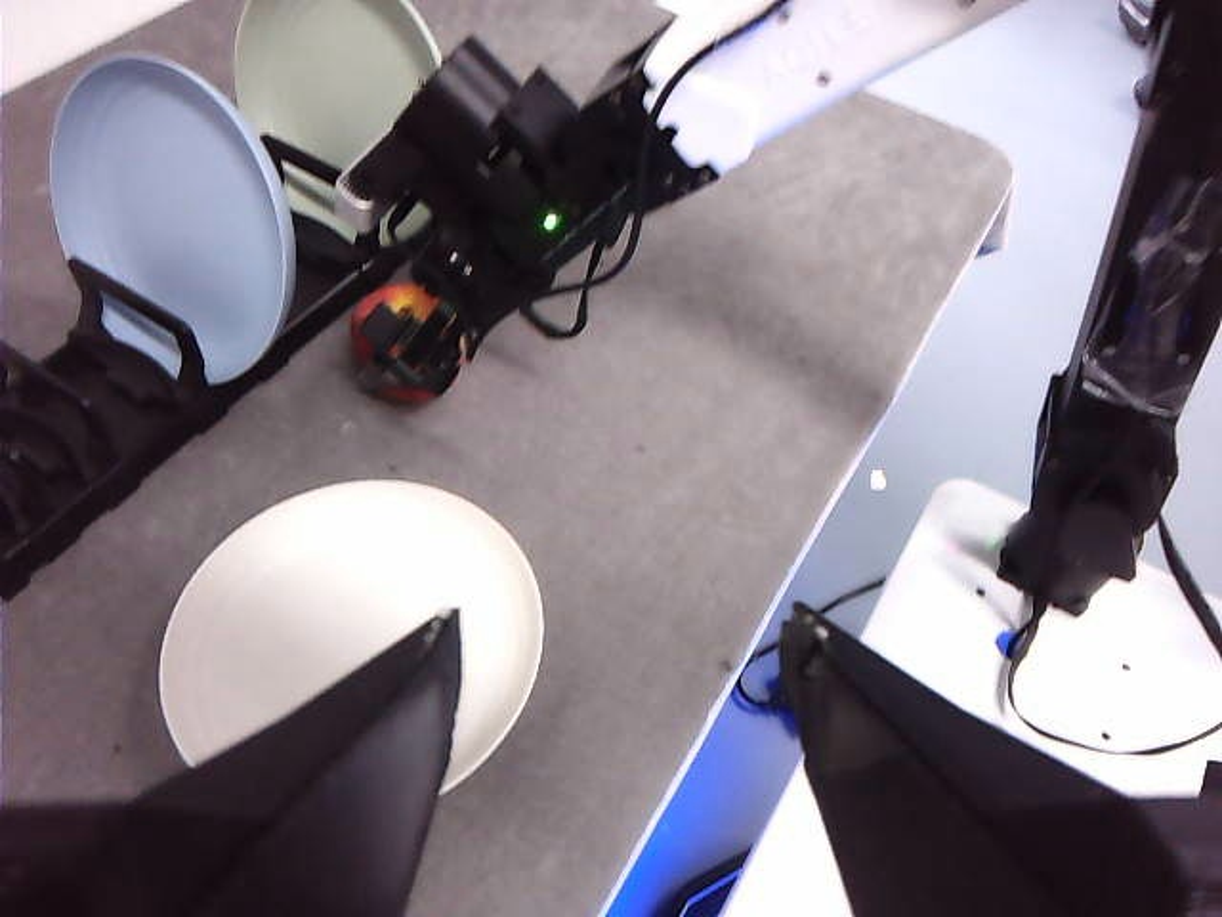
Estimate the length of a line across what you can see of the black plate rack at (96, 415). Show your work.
Actual size ≈ 13.2 cm
Edges: (73, 260), (211, 423)
Size in the image = √((211 - 73)² + (423 - 260)²) = 214 px
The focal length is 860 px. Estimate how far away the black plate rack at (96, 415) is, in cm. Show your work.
Depth = focal length × actual size / size in the image = 860 × 13.2 / 214 = 53.0 cm
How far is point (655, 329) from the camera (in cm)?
66.4
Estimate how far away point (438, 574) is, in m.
0.524
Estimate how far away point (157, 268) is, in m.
0.571
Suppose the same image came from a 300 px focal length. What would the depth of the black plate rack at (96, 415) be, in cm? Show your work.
Depth = focal length × actual size / size in the image = 300 × 13.2 / 214 = 18.5 cm
